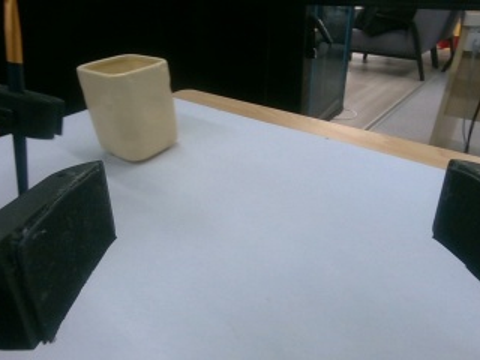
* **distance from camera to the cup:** 14 inches
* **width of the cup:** 4 inches
